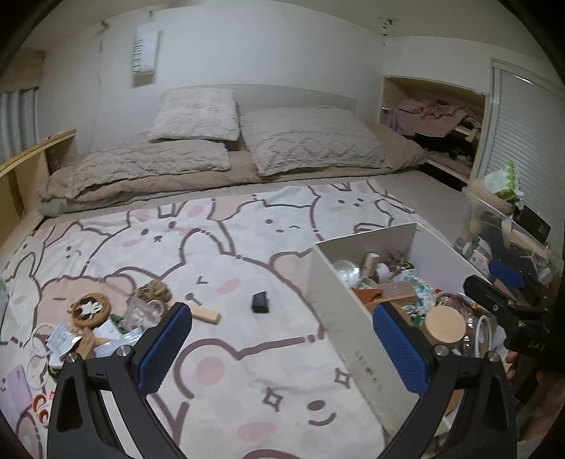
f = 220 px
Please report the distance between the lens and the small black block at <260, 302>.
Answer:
333 mm
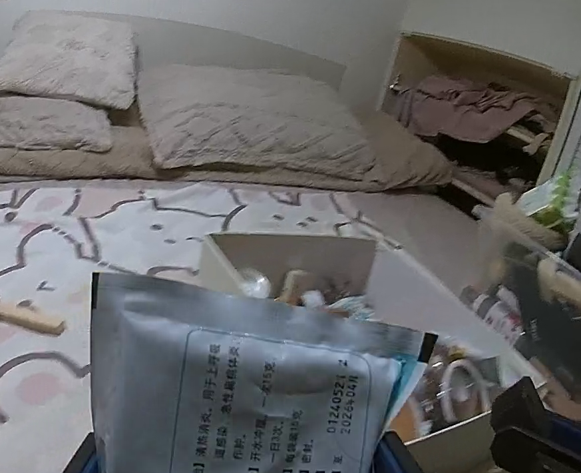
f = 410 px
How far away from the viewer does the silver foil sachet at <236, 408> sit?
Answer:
88 mm
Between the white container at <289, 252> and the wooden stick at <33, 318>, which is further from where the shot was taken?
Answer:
The white container
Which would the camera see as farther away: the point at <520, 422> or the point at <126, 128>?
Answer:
The point at <126, 128>
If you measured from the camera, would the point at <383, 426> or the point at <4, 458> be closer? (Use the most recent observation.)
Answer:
The point at <383, 426>
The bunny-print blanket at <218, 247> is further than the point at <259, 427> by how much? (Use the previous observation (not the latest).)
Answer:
276 mm
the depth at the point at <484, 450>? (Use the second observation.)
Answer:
333 mm
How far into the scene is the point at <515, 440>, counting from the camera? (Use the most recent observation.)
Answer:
129 mm
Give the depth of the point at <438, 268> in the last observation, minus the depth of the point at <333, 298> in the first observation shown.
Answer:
560 mm
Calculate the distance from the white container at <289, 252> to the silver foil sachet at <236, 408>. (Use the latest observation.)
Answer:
415 mm
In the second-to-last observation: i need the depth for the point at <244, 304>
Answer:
349 mm
